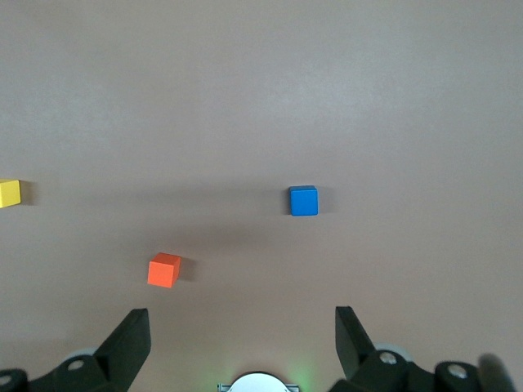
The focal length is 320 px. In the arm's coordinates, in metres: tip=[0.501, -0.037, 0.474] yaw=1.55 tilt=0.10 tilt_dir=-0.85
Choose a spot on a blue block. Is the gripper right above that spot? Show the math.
Blue block: pixel (304, 196)
Where the gripper would land: (272, 183)
Gap right in the picture ≈ 0.059 m
Gap up in the picture ≈ -0.017 m
Picture right, in the arm's axes = (cos(yaw), sin(yaw)) = (cos(1.55), sin(1.55)) = (0.021, 1.000)
Picture up, in the arm's axes = (-sin(yaw), cos(yaw)) = (-1.000, 0.021)
Move = gap right · picture right + gap up · picture up = 0.059 · (0.021, 1.000) + (-0.017) · (-1.000, 0.021) = (0.018, 0.059) m
Goal = tip + move = (0.501, -0.037) + (0.018, 0.059) = (0.519, 0.022) m
Distance to move = √(0.018² + 0.059²) = 0.062 m
Lined up (within 0.02 m)? 0.062 ≥ 0.02, so no
